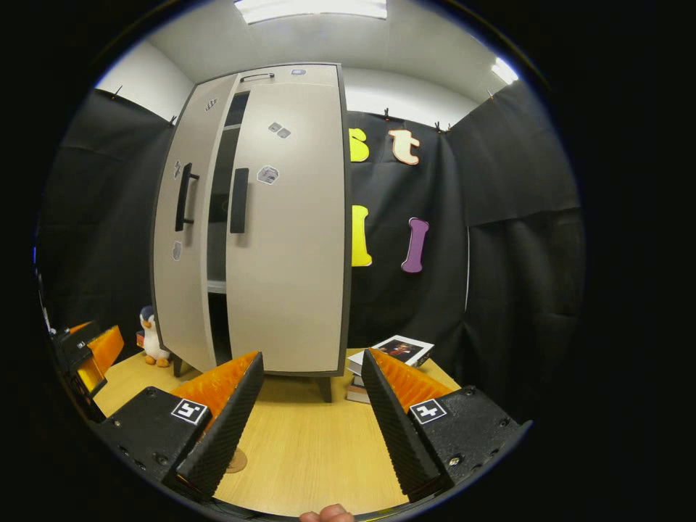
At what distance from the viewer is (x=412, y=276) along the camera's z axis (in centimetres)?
100.3

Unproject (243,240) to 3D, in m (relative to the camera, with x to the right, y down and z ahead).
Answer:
(-0.187, -0.046, 0.364)

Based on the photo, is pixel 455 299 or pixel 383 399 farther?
pixel 455 299

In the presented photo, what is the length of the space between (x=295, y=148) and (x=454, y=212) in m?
0.927

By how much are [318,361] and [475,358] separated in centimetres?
99.2

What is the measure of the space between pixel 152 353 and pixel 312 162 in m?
0.783

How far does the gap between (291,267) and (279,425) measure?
1.291 ft

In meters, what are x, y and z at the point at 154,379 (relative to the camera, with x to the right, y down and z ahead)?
(-0.549, 0.392, 0.339)

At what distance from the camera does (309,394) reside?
46.8cm

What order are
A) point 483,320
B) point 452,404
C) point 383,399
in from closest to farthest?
point 452,404, point 383,399, point 483,320

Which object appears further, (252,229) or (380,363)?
(252,229)

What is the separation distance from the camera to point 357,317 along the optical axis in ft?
3.157

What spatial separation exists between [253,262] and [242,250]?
32 mm

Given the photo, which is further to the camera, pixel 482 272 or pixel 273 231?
pixel 482 272

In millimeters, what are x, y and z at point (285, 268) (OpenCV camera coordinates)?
(-112, 15, 385)

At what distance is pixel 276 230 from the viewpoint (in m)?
0.376

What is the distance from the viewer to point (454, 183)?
1003 millimetres

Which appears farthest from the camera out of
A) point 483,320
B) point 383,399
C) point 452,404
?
point 483,320

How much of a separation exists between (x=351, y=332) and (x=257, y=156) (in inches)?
34.68

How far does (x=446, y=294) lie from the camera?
41.56 inches

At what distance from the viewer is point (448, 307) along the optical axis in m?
1.066

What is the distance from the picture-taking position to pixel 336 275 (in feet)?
1.332

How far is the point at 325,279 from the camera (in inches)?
15.82
